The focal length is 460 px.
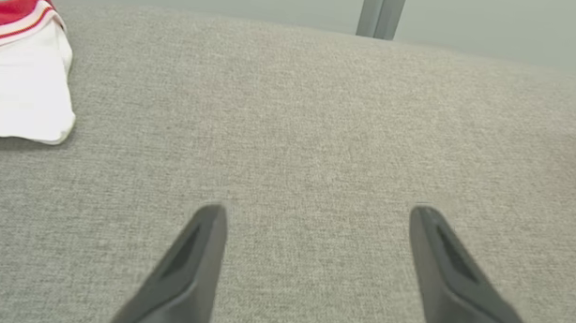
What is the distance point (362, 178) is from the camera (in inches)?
9.27

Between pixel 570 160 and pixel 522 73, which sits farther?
pixel 522 73

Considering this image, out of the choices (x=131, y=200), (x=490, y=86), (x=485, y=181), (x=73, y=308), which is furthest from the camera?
(x=490, y=86)

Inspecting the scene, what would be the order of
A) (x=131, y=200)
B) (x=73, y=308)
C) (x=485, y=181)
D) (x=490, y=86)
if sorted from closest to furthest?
(x=73, y=308), (x=131, y=200), (x=485, y=181), (x=490, y=86)

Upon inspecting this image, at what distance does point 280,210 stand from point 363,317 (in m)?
0.062

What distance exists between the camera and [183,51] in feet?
1.036

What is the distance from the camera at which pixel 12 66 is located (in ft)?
0.806

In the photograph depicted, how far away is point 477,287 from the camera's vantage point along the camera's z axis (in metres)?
0.080

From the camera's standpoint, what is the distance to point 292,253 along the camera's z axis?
0.191 meters

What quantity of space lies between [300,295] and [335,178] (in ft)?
0.241

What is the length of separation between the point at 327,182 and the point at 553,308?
0.380ft

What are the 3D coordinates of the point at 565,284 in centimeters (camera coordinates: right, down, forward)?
(12.8, 5.7, 20.2)

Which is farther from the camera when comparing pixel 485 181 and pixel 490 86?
pixel 490 86

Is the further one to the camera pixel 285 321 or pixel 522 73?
pixel 522 73

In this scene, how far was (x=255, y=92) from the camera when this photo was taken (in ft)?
0.933

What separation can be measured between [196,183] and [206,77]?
0.099 m

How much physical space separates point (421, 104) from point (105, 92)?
0.196m

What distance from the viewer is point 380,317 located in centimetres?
17.4

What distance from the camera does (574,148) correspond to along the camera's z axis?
0.992 feet

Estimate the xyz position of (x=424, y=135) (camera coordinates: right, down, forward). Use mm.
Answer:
(83, -16, 277)

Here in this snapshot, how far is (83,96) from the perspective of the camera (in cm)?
25.1

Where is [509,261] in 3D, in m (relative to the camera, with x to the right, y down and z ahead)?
(0.103, 0.047, 0.207)
